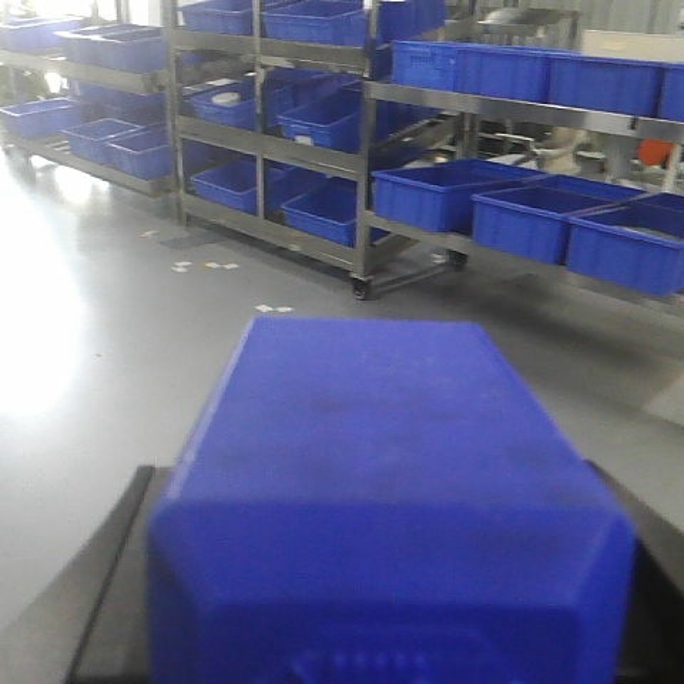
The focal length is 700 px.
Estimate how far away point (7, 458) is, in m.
1.77
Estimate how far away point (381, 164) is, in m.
2.80
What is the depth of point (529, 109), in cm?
225.2
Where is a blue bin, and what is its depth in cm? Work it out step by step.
Pixel: (408, 527)
Edges: (160, 500), (614, 500)
Span in pixels = 614 - 160 = 454 px
Actual span ≈ 4.9 cm
Depth = focal length * actual span / span in pixels = 700 * 4.9 / 454 = 7.6 cm
